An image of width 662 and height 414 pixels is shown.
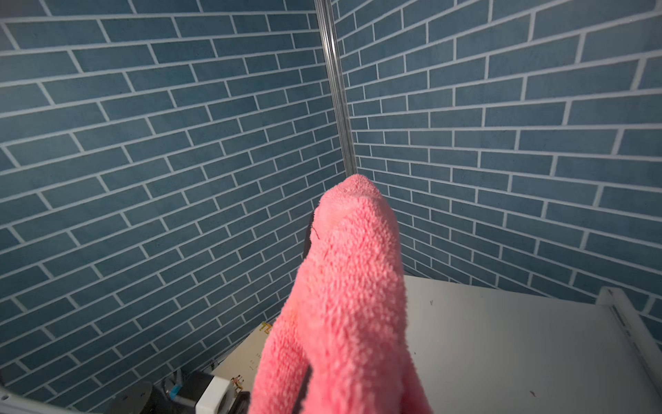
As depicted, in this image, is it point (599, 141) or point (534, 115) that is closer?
point (599, 141)

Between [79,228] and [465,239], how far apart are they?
2.961ft

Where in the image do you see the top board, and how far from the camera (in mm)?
(501,340), 237 mm

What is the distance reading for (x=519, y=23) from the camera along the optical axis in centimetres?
37.7

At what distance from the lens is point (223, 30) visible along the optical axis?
1.839ft

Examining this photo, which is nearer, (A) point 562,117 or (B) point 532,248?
(A) point 562,117

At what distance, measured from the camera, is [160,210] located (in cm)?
57.0

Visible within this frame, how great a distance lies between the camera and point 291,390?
8.7cm

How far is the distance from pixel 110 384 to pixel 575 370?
928 millimetres

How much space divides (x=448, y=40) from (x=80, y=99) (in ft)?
2.42

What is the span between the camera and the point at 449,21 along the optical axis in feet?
1.49

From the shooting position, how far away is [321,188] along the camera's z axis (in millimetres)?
835

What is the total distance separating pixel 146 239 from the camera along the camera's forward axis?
22.33 inches

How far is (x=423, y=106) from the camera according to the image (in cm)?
56.7

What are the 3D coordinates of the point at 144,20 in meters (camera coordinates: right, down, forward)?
(-0.391, -0.372, 0.478)

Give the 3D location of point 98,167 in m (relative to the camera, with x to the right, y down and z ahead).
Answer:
(-0.498, -0.093, 0.489)

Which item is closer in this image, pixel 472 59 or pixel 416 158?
pixel 472 59

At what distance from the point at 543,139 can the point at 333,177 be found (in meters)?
0.58

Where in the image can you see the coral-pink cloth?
(350, 287)
